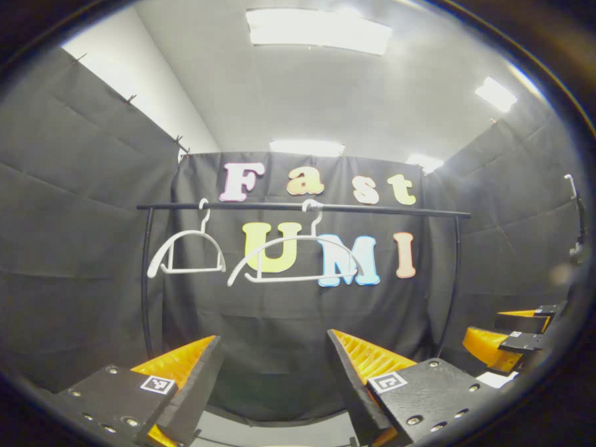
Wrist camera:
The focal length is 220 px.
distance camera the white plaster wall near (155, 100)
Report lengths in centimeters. 137.1 cm
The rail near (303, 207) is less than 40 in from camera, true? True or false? true
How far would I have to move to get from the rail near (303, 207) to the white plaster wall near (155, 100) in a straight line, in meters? 2.073 m
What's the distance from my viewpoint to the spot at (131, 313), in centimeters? 79.5 cm
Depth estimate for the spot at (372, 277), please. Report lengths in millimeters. 1133 mm
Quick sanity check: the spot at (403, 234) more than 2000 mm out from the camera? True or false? false
